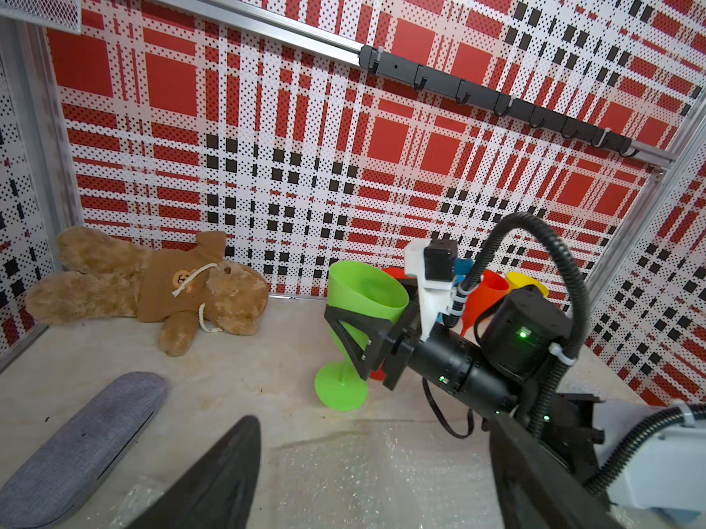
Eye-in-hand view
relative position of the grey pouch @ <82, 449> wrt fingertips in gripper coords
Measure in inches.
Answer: left: 11.5, down: 8.1, forward: 4.9
